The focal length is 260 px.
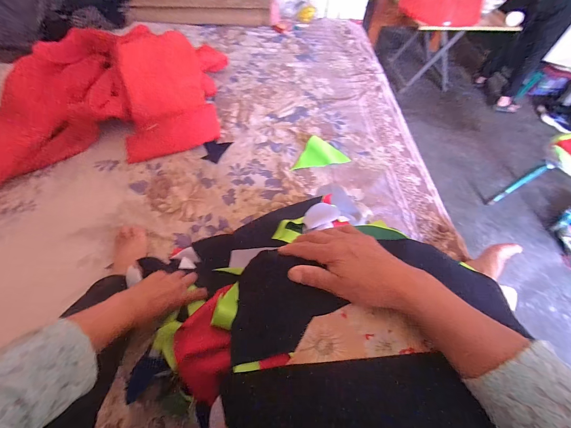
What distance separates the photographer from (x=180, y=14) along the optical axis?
1205 millimetres

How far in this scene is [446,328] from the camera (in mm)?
240

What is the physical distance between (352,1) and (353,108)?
0.786m

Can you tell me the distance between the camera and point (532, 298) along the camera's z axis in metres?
1.350

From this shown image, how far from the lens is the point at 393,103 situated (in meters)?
1.061

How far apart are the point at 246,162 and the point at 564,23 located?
258.7 cm

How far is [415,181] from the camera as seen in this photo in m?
0.840

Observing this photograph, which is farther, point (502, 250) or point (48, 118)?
point (48, 118)

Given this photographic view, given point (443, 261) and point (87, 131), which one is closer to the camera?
point (443, 261)

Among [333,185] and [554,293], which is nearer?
[333,185]

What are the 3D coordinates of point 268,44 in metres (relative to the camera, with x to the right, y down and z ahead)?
(-0.077, -0.775, 1.207)

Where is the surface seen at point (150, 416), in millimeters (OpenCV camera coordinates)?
(-236, 355, 464)

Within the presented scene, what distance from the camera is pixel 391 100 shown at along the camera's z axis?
107.2 centimetres

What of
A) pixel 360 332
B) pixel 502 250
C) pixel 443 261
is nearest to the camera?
pixel 360 332

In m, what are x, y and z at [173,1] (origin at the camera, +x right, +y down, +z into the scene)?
(-0.499, -0.948, 1.182)

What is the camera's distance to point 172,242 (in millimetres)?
660

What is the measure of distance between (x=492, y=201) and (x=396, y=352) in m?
1.774

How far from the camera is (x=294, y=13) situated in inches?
49.89

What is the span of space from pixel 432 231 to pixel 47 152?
3.583 feet

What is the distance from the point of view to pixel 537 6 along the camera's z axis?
1.791 m

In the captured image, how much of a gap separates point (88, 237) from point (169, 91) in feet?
1.537

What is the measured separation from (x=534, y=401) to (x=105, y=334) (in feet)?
1.441

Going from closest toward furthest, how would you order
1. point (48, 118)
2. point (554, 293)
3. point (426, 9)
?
point (48, 118)
point (554, 293)
point (426, 9)
